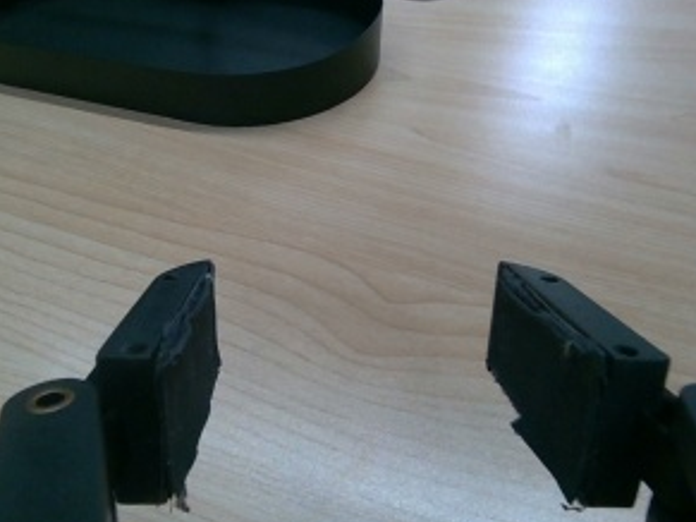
Point (x=656, y=269) or point (x=99, y=389): which one is nearer the camera?
point (x=99, y=389)
10 centimetres — is point (x=359, y=87) closer than that to the camera? (yes/no)
no
Work out how far point (x=142, y=422) is from the camera's viewpoint. (in centimetres)
roughly 6.8 centimetres
What is the distance between the camera and point (x=343, y=413)? (in centimetres)
roughly 16.7 centimetres
How distant is point (x=142, y=422) from point (x=343, y=413)? (in centimetres)
roughly 10.6 centimetres
How far back from the lens is point (x=197, y=10)? (in centimetres)
roughly 36.6 centimetres
How far away from the viewer does point (x=159, y=484) sit? (in centimetres)
roughly 7.0 centimetres
Please give distance of point (x=99, y=389) from point (x=359, y=87). (in centimetres)
roughly 25.7 centimetres
